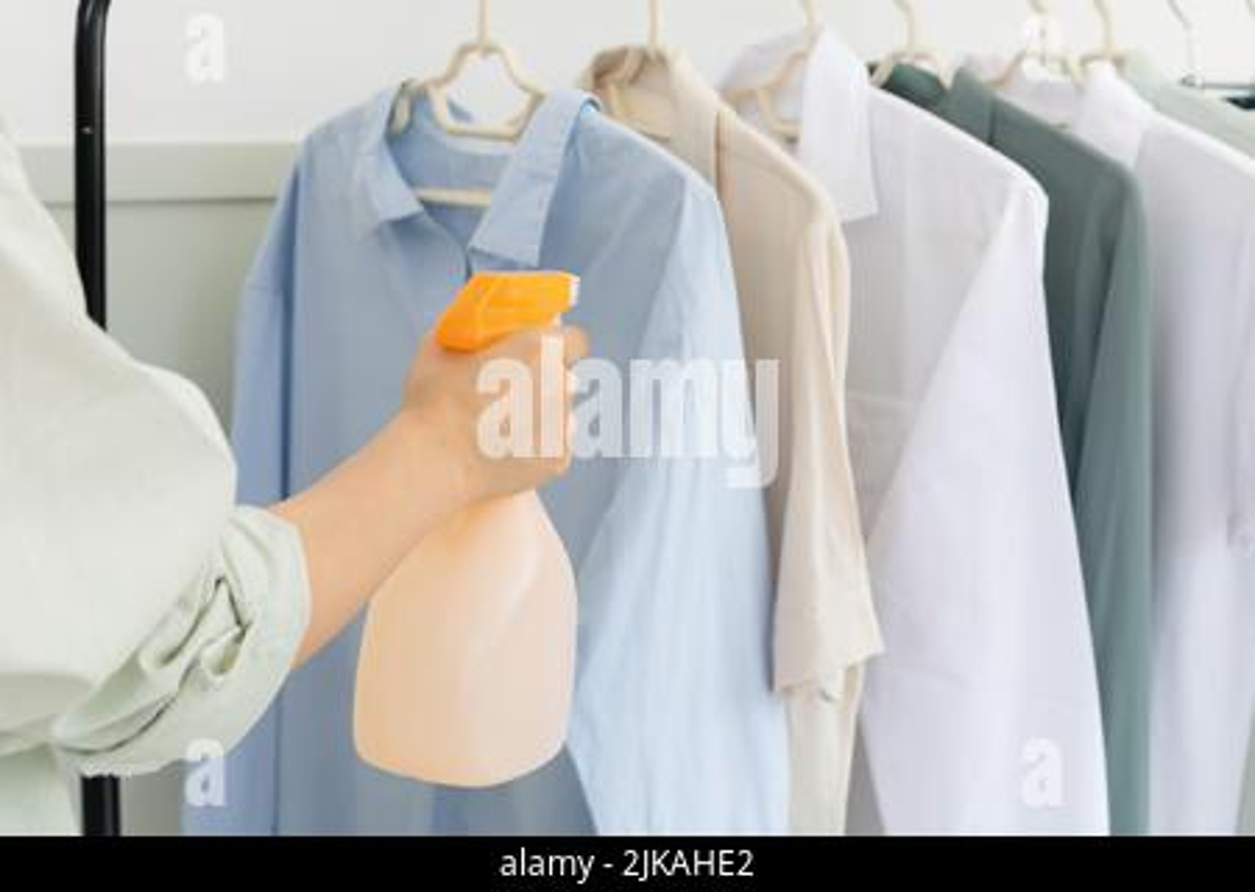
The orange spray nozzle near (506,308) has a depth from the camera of 130 centimetres.
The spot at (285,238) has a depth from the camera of 175 centimetres.
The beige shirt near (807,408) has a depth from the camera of 154 centimetres.
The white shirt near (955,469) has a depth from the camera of 158 centimetres.
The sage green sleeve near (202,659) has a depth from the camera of 118 centimetres.
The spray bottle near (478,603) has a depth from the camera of 133 centimetres.
